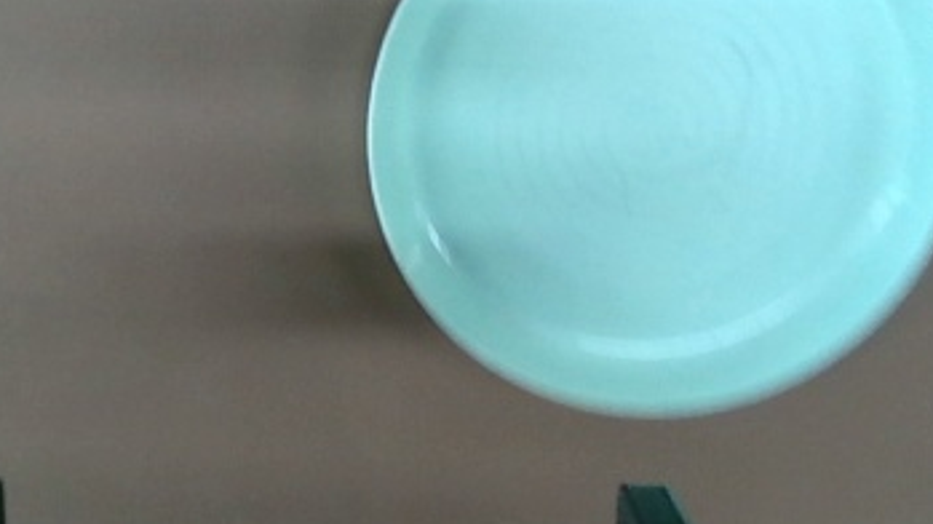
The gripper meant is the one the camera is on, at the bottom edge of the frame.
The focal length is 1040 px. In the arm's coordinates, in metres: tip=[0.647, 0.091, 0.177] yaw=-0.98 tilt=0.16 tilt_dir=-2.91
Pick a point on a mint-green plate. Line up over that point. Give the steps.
Mint-green plate: pixel (667, 132)
Where the gripper would land: (379, 178)
Offset right in the image ≈ 0.094 m
Offset up in the image ≈ 0.012 m
Image right, in the arm's axes = (cos(yaw), sin(yaw)) = (cos(-0.98), sin(-0.98)) = (0.557, -0.830)
Image up, in the arm's axes = (-sin(yaw), cos(yaw)) = (0.830, 0.557)
Move = offset right × image right + offset up × image up = 0.094 × (0.557, -0.830) + 0.012 × (0.830, 0.557) = (0.062, -0.071) m
Target = tip + move = (0.647, 0.091) + (0.062, -0.071) = (0.709, 0.020) m
Length of the move = √(0.062² + (-0.071)²) = 0.094 m
Lined up already (within 0.02 m)? 0.094 ≥ 0.02, so no
